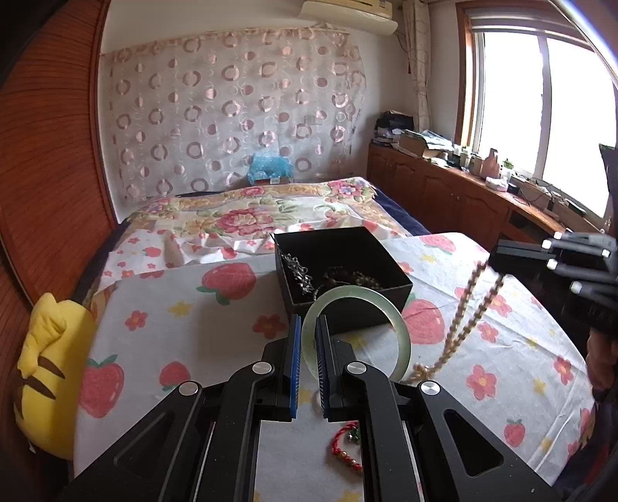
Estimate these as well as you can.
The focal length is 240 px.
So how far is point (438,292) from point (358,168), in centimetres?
218 centimetres.
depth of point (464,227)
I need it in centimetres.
129 centimetres.
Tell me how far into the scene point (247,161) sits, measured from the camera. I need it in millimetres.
1914 millimetres.
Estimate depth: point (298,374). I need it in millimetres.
83 millimetres.
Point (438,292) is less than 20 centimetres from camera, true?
No.
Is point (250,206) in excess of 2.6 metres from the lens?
No.
